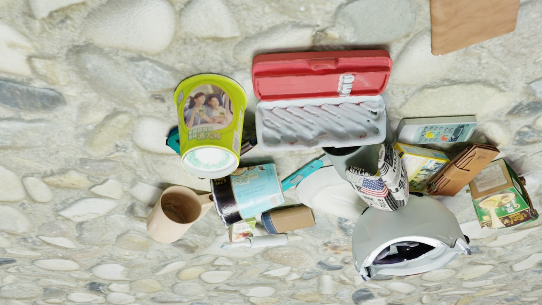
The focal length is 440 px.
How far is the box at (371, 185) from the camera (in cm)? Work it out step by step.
Edge pixels: (346, 168), (407, 202)
Actual size ~ 11.8 cm
Apparent size = sqrt((407 - 346)**2 + (202 - 168)**2) = 70 px
Distance = focal length * actual size / apparent size = 440 * 11.8 / 70 = 74.2 cm
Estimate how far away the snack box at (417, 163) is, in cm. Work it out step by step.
Edge pixels: (393, 146), (449, 161)
Actual size ~ 10.9 cm
Apparent size = sqrt((449 - 393)**2 + (161 - 146)**2) = 58 px
Distance = focal length * actual size / apparent size = 440 * 10.9 / 58 = 82.7 cm
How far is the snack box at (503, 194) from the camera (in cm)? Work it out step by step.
Edge pixels: (493, 160), (516, 225)
Actual size ~ 14.1 cm
Apparent size = sqrt((516 - 493)**2 + (225 - 160)**2) = 69 px
Distance = focal length * actual size / apparent size = 440 * 14.1 / 69 = 89.9 cm
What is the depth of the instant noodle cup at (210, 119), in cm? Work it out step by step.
Edge pixels: (210, 72), (210, 178)
Actual size ~ 15.5 cm
Apparent size = 178 - 72 = 106 px
Distance = focal length * actual size / apparent size = 440 * 15.5 / 106 = 64.3 cm
